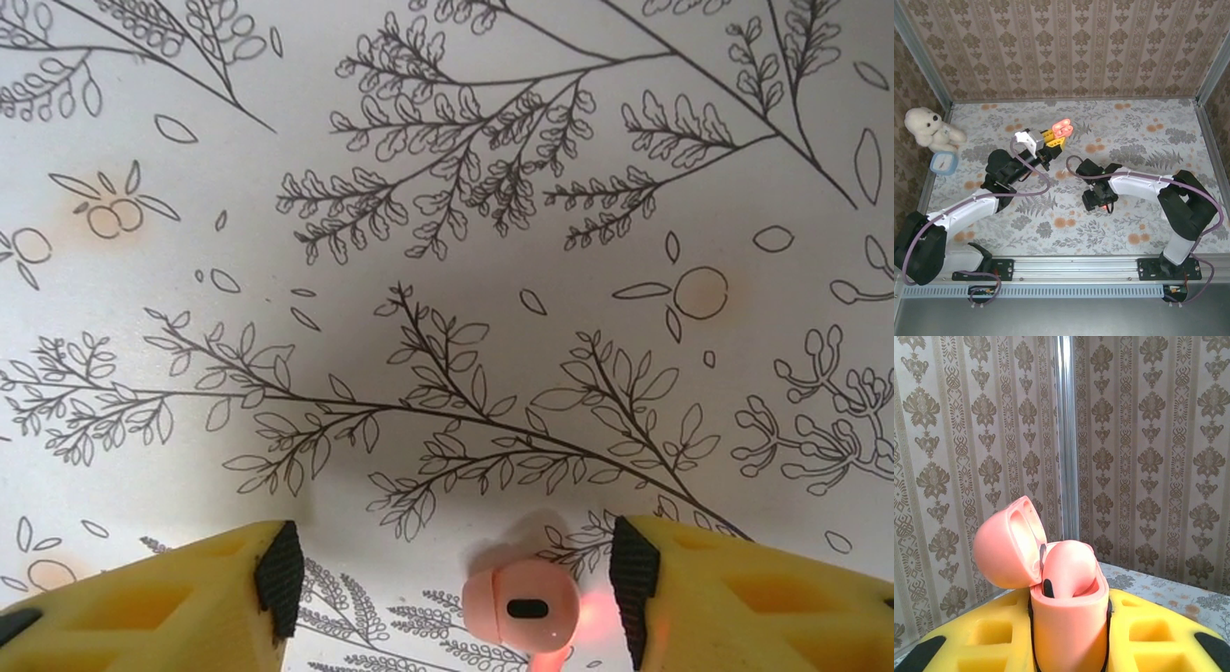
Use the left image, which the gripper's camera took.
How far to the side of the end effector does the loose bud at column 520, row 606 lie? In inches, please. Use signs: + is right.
0.4
